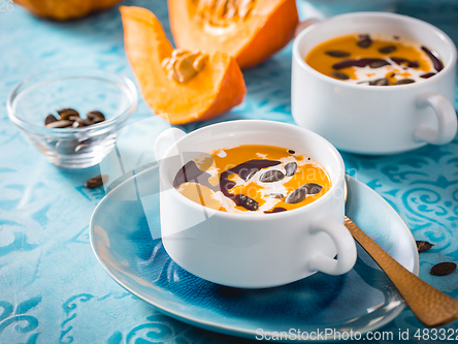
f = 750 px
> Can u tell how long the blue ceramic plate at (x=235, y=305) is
Best guess, 17.7 cm.
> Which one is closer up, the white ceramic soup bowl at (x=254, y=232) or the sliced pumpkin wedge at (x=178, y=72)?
The white ceramic soup bowl, I think.
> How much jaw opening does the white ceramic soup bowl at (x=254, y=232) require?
I'd estimate 11.6 cm.
